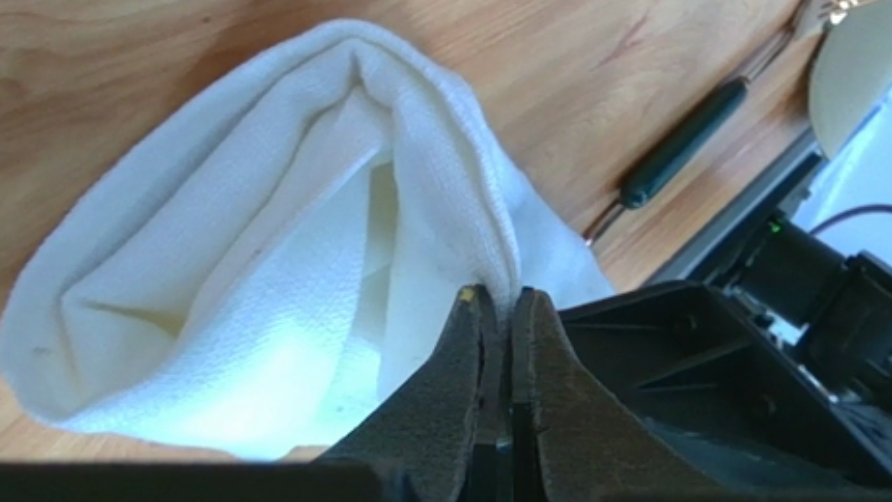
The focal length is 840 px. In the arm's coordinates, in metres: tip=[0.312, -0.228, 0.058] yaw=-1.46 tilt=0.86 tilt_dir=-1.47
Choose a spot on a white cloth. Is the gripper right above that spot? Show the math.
White cloth: pixel (234, 296)
Going straight down, the gripper lands at: (309, 155)
Gap right in the picture ≈ -0.034 m
Gap up in the picture ≈ 0.013 m, ignoring height (the point only appears below the landing spot because of the viewpoint)
Picture right, in the arm's axes = (cos(yaw), sin(yaw)) = (cos(-1.46), sin(-1.46)) = (0.111, -0.994)
Picture up, in the arm's axes = (-sin(yaw), cos(yaw)) = (0.994, 0.111)
Move = gap right · picture right + gap up · picture up = -0.034 · (0.111, -0.994) + 0.013 · (0.994, 0.111) = (0.009, 0.035) m
Target = tip + move = (0.312, -0.228) + (0.009, 0.035) = (0.321, -0.193) m
Distance to move = √(0.009² + 0.035²) = 0.036 m
Lined up (within 0.02 m)? 0.036 ≥ 0.02, so no
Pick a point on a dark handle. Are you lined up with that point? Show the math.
Dark handle: pixel (674, 151)
Going straight down, the gripper lands at: (309, 155)
Gap right in the picture ≈ 0.159 m
Gap up in the picture ≈ -0.122 m
Picture right, in the arm's axes = (cos(yaw), sin(yaw)) = (cos(-1.46), sin(-1.46)) = (0.111, -0.994)
Picture up, in the arm's axes = (-sin(yaw), cos(yaw)) = (0.994, 0.111)
Move = gap right · picture right + gap up · picture up = 0.159 · (0.111, -0.994) + (-0.122) · (0.994, 0.111) = (-0.104, -0.172) m
Target = tip + move = (0.312, -0.228) + (-0.104, -0.172) = (0.208, -0.400) m
Distance to move = √((-0.104)² + (-0.172)²) = 0.201 m
Lined up (within 0.02 m)? 0.201 ≥ 0.02, so no
